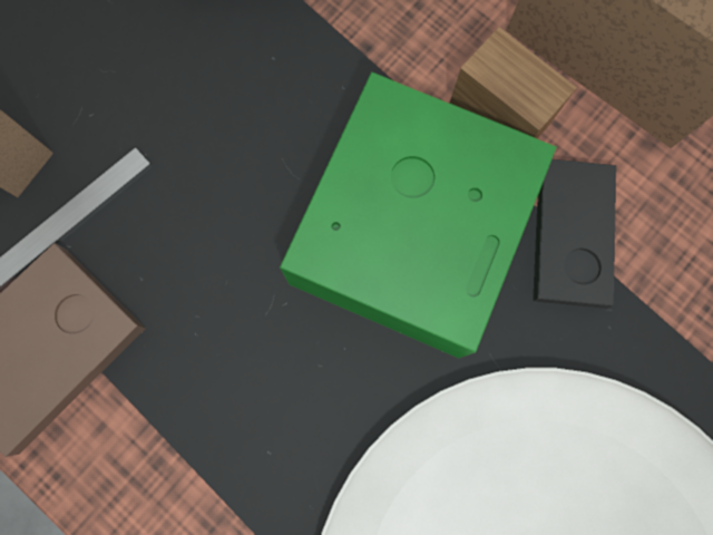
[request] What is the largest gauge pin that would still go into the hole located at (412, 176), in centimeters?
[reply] 2.2 cm
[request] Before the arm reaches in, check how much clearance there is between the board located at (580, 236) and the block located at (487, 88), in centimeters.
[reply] 1.1 cm
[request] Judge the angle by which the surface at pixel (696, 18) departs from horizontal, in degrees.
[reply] 0°
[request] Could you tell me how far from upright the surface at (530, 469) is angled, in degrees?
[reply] 90°
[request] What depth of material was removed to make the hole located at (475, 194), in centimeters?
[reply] 0.4 cm
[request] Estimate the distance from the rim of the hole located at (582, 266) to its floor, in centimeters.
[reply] 0.4 cm
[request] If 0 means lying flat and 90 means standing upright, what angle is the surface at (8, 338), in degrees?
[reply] 0°
